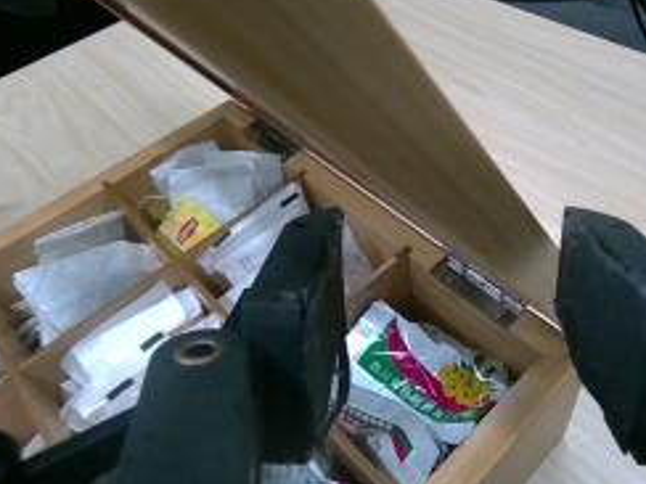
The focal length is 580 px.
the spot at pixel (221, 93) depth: 18.2 inches
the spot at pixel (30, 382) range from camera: 9.2 inches
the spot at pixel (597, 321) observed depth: 3.0 inches
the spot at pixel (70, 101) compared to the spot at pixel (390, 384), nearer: The spot at pixel (390, 384)
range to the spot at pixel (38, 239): 11.2 inches
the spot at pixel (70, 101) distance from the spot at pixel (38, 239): 9.6 inches
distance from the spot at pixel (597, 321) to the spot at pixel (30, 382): 8.6 inches
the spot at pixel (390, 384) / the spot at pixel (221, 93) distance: 12.5 inches
